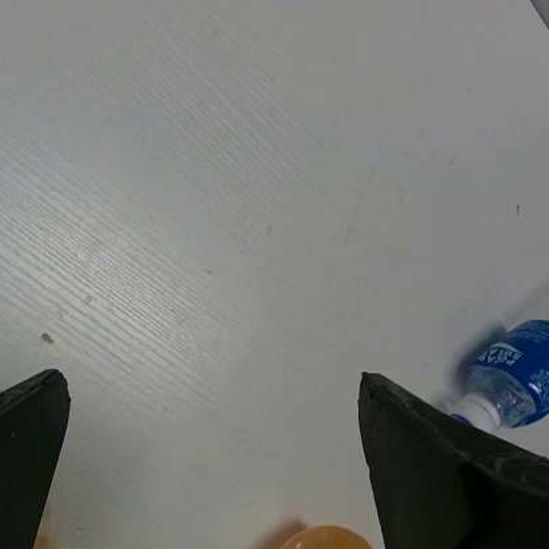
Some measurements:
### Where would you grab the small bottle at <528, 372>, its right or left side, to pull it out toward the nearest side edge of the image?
right

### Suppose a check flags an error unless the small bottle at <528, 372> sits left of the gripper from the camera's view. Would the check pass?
no

